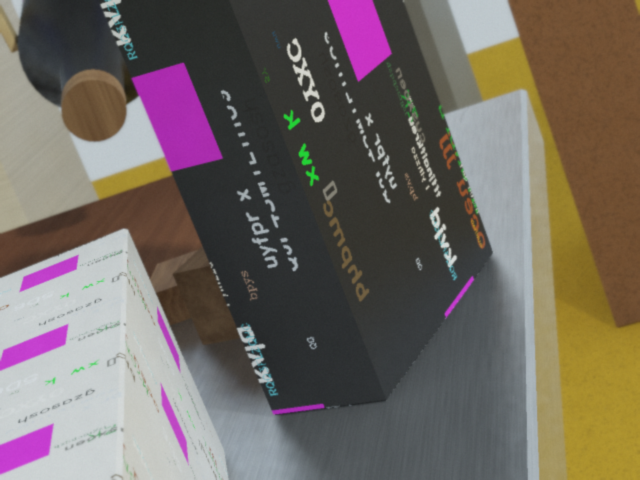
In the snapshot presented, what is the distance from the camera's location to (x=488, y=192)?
0.520m

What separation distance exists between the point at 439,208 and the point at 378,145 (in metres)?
0.037

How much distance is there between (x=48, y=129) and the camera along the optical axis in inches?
95.64

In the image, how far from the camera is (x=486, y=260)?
1.478 ft

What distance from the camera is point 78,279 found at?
1.103ft

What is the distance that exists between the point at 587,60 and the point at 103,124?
1662 mm

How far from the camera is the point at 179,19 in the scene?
356 mm

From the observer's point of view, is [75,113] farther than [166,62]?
Yes

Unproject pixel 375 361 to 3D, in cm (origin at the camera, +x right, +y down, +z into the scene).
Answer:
(1.5, 3.3, 37.8)

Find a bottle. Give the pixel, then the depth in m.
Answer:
(76, 63), 0.675 m

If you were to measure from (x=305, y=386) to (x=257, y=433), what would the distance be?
0.75 inches

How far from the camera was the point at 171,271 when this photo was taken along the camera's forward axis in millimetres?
526

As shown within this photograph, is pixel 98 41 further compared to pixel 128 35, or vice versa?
pixel 98 41

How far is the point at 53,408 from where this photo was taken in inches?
10.11

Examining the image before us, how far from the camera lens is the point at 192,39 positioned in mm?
357

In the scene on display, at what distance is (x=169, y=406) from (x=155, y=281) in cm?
21.6

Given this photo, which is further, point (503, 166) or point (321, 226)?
point (503, 166)

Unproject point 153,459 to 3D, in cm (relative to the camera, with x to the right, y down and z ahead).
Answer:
(-3.0, 4.0, 25.6)
